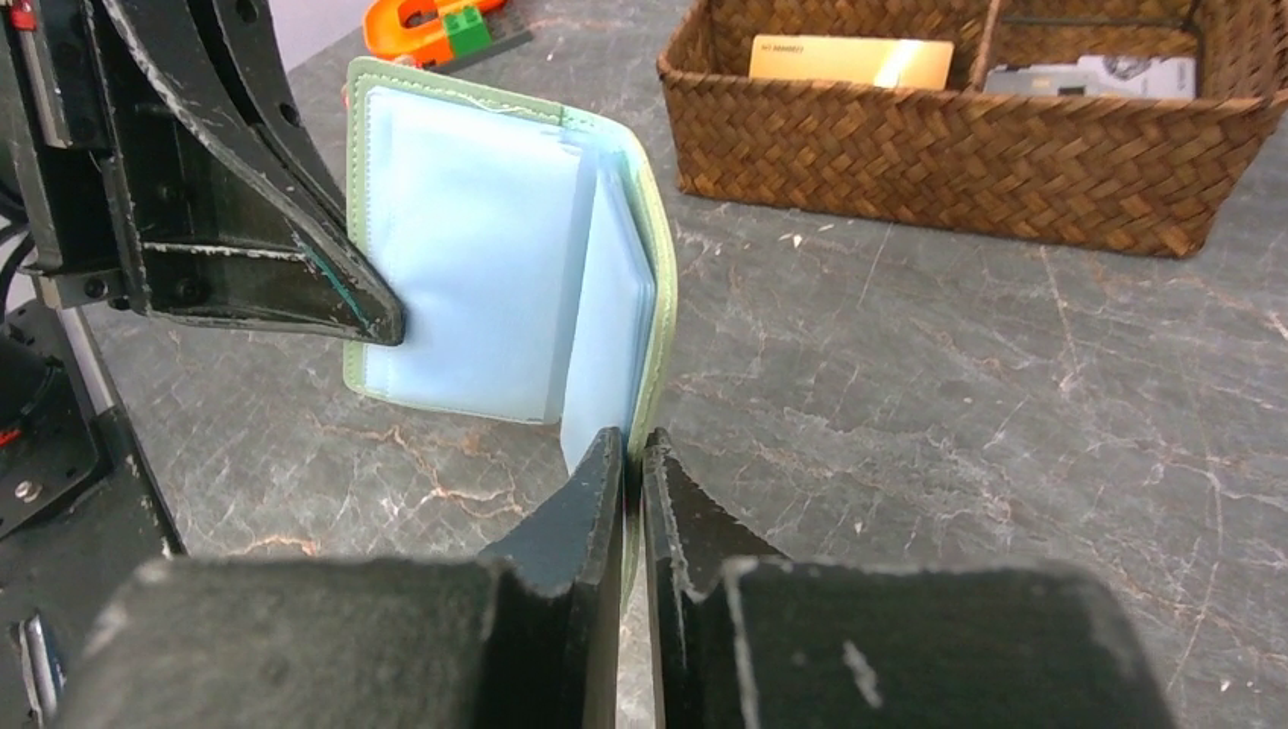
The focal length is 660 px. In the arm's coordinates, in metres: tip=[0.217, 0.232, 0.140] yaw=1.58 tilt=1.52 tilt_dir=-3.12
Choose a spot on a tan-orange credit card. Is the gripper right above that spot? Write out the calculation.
Tan-orange credit card: at (883, 61)
Where the gripper would land: (704, 607)
Offset right in the picture ≈ 0.121 m
Offset up in the picture ≈ 0.272 m
Picture right, in the arm's axes = (cos(yaw), sin(yaw)) = (cos(1.58), sin(1.58)) = (-0.009, 1.000)
Picture up, in the arm's axes = (-sin(yaw), cos(yaw)) = (-1.000, -0.009)
Move = offset right · picture right + offset up · picture up = 0.121 · (-0.009, 1.000) + 0.272 · (-1.000, -0.009) = (-0.273, 0.119) m
New position = tip + move = (0.217, 0.232) + (-0.273, 0.119) = (-0.056, 0.351) m
Distance to move = √((-0.273)² + 0.119²) = 0.298 m
Lined up (within 0.02 m)? 0.298 ≥ 0.02, so no
